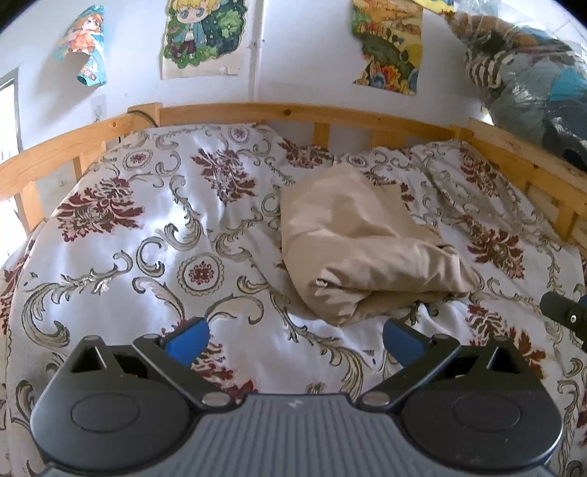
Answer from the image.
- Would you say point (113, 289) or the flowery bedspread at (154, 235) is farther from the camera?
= flowery bedspread at (154, 235)
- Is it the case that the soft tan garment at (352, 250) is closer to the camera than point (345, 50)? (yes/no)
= Yes.
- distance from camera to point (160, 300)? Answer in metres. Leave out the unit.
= 0.276
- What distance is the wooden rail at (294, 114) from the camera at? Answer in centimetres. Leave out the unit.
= 70.4
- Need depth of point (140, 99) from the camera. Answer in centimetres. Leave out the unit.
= 64.5
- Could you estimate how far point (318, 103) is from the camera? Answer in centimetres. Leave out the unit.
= 74.7
